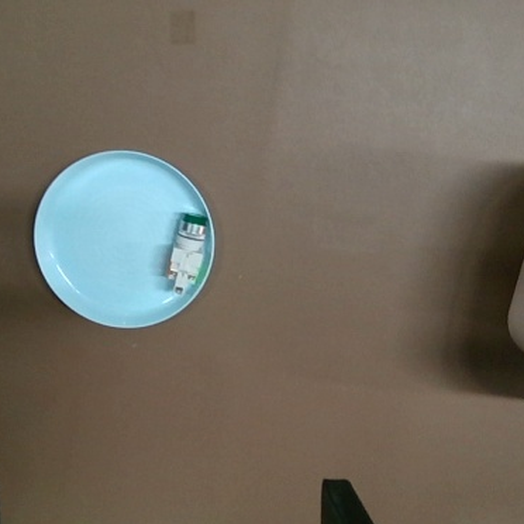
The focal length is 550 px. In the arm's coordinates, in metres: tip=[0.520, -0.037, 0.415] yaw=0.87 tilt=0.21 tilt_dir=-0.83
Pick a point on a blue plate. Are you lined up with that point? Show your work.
Blue plate: at (110, 211)
Spot straight below the gripper: (197, 232)
Error right in the image: about -0.090 m
Error up in the image: about 0.017 m
Image right, in the arm's axes = (cos(yaw), sin(yaw)) = (cos(0.87), sin(0.87)) = (0.645, 0.764)
Image up, in the arm's axes = (-sin(yaw), cos(yaw)) = (-0.764, 0.645)
Move = error right * image right + error up * image up = -0.090 * (0.645, 0.764) + 0.017 * (-0.764, 0.645) = (-0.071, -0.058) m
New position = tip + move = (0.520, -0.037) + (-0.071, -0.058) = (0.449, -0.095) m
Length of the move = sqrt((-0.071)^2 + (-0.058)^2) = 0.092 m
Lined up (within 0.02 m)? 0.092 >= 0.02, so no
